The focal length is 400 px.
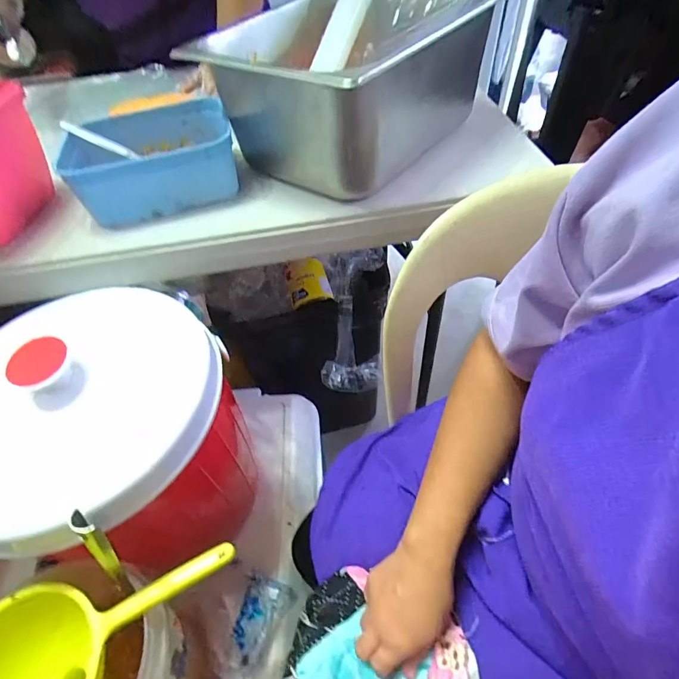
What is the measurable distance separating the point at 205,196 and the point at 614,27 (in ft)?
2.93

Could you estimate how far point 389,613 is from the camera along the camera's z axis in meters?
0.36

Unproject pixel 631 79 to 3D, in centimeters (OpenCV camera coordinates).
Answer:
(73.9, -65.9, 101.7)

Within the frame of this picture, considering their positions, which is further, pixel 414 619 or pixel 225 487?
pixel 225 487

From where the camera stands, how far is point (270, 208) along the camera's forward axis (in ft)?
1.50

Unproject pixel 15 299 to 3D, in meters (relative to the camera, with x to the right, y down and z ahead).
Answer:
(-0.383, -0.047, 0.474)

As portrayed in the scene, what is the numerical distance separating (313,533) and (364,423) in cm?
59.3

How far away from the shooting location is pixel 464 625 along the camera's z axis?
1.214 feet

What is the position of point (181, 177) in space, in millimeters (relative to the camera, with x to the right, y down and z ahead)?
(-174, -178, 442)

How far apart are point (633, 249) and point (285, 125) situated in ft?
1.18

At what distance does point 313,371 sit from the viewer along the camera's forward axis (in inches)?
31.17

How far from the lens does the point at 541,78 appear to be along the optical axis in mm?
1769

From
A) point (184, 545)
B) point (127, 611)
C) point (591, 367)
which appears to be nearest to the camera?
point (591, 367)

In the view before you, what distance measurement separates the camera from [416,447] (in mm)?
450

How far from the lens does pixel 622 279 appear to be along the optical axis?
20.0 centimetres

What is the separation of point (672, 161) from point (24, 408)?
477mm

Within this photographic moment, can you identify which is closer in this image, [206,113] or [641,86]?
[206,113]

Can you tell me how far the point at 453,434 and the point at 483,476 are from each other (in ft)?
0.15

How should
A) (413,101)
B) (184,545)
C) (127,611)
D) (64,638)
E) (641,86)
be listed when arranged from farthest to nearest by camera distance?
(641,86) → (184,545) → (413,101) → (64,638) → (127,611)

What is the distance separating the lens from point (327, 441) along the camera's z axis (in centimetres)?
105.8

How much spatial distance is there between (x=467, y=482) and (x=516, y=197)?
274 millimetres

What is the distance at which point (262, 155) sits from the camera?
0.50m

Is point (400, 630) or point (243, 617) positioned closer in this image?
point (400, 630)
